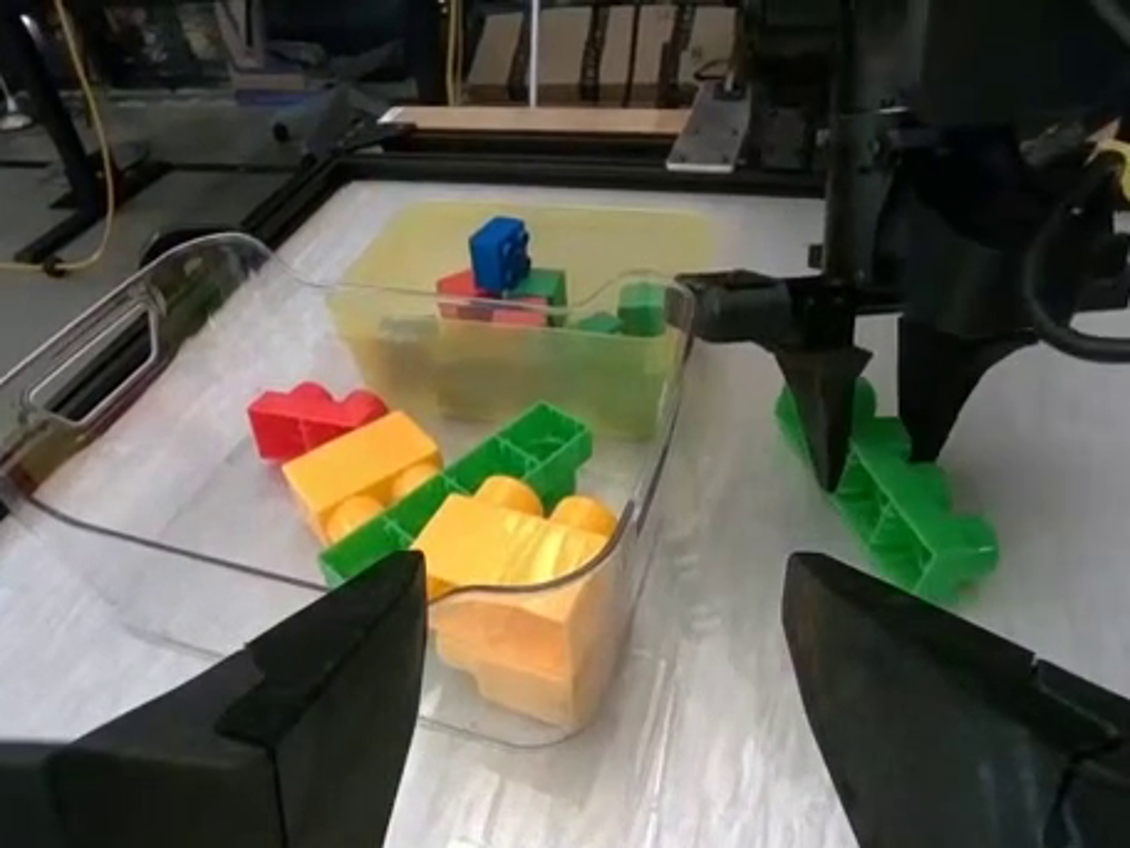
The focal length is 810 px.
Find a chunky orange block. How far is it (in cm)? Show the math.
Location: (363, 469)
Edges: (303, 506), (430, 439)
Size in the image = sqrt((430 - 303)^2 + (506 - 439)^2) = 144 px
Actual size: about 6.5 cm
Distance from the camera = focal length * actual size / size in the image = 810 * 6.5 / 144 = 36.6 cm
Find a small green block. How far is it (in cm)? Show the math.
Location: (930, 544)
Edges: (858, 534), (937, 466)
Size in the image = sqrt((937 - 858)^2 + (534 - 466)^2) = 104 px
Actual size: about 4.2 cm
Distance from the camera = focal length * actual size / size in the image = 810 * 4.2 / 104 = 32.7 cm
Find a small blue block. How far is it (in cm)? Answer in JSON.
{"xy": [499, 244], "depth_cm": 45.8}
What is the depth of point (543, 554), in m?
0.28
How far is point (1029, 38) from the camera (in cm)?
21.3
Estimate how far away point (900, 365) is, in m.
0.36
